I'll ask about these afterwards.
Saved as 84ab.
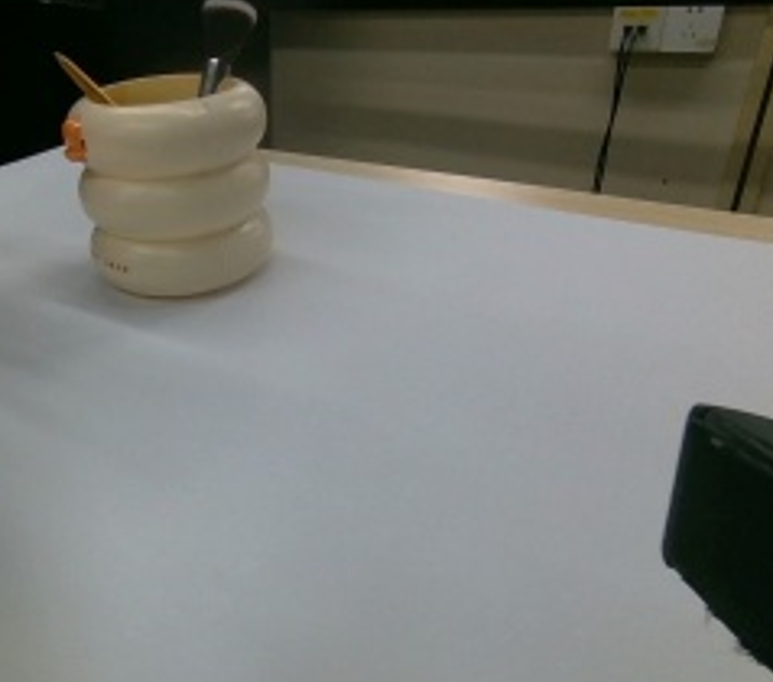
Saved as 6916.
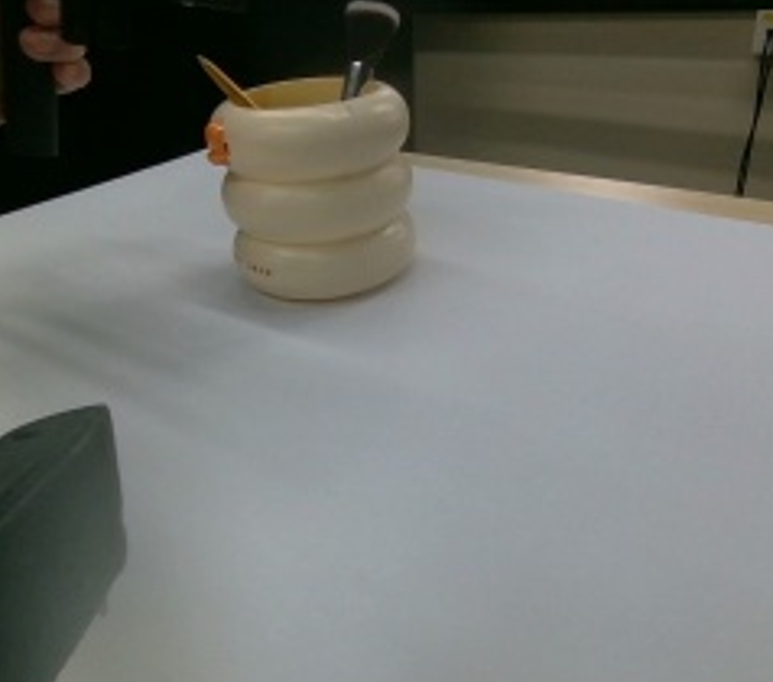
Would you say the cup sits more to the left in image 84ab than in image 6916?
yes
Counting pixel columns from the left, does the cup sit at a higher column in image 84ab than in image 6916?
no
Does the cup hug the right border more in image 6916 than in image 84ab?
yes
